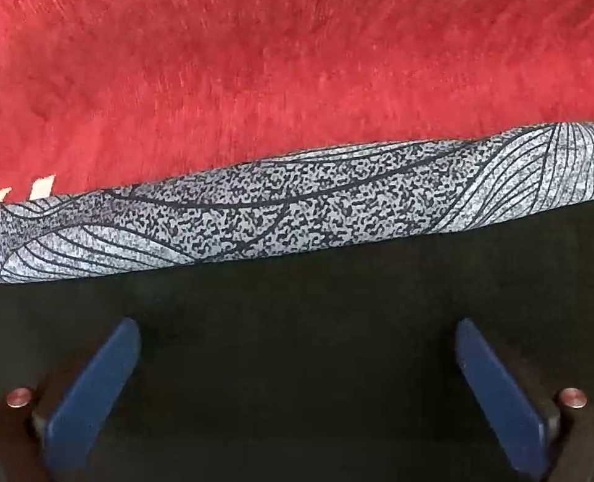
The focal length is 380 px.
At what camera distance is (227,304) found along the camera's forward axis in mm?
157

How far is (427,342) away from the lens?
5.93 inches

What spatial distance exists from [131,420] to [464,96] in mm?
266

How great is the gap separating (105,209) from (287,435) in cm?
13.1

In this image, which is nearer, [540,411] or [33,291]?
[540,411]

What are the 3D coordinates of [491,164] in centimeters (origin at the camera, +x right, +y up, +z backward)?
(9.4, 3.5, -16.4)

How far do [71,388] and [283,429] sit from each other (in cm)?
8.9

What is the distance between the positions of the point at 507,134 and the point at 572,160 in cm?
4.4

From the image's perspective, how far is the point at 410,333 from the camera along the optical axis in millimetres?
152

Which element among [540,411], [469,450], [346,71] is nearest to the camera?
[540,411]

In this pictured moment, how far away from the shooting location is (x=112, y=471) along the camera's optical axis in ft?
0.446

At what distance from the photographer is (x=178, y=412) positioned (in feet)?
0.476

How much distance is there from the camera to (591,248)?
16.1 cm

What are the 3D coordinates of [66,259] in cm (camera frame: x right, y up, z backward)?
(-11.3, -1.2, -16.4)

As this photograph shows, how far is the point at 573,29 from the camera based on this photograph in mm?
192

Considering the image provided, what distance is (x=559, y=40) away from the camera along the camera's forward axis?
0.666 ft

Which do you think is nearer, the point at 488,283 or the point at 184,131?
the point at 488,283

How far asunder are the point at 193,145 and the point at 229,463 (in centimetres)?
18.2

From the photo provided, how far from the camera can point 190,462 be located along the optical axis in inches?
5.43

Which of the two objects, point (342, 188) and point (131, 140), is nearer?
point (342, 188)

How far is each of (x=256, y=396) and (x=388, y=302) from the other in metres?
0.067

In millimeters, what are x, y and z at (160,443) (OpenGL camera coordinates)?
(-58, -89, -141)

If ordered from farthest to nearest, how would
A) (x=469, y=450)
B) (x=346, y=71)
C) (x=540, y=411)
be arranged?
(x=346, y=71) → (x=469, y=450) → (x=540, y=411)
